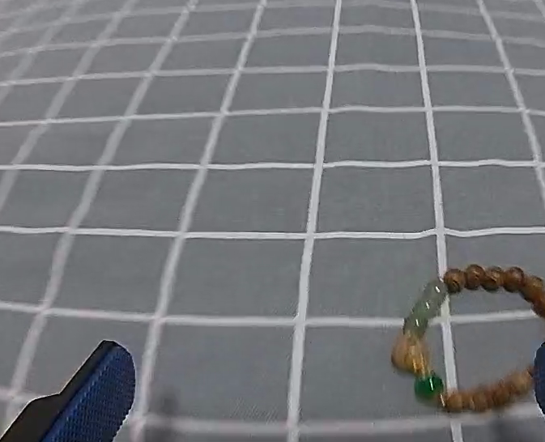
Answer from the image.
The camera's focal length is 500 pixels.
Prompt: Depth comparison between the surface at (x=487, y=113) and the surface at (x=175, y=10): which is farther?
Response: the surface at (x=175, y=10)

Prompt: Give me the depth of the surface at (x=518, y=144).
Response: roughly 20.8 centimetres

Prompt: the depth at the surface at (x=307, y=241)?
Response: roughly 18.5 centimetres

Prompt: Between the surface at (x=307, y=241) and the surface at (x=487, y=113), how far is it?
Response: roughly 11.6 centimetres

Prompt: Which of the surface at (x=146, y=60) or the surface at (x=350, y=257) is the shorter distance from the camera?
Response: the surface at (x=350, y=257)

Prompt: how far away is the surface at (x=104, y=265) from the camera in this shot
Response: roughly 18.7 centimetres

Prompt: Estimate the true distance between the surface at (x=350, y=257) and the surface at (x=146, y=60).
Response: roughly 17.7 centimetres

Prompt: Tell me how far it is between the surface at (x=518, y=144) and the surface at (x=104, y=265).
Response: roughly 18.8 centimetres

